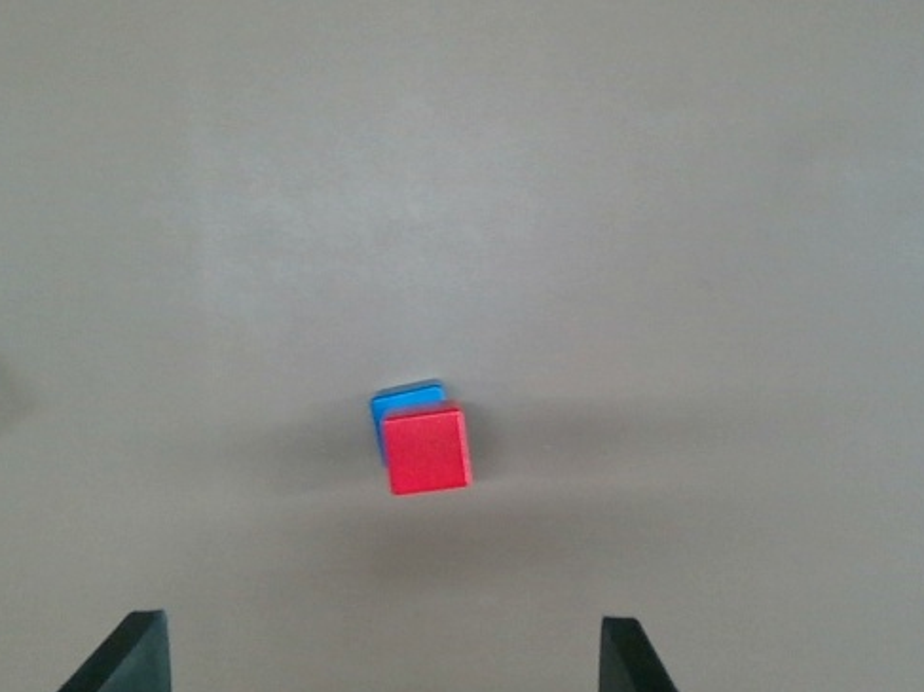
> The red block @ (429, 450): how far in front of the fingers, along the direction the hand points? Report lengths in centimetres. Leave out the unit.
28.1
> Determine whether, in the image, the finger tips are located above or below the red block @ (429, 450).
below
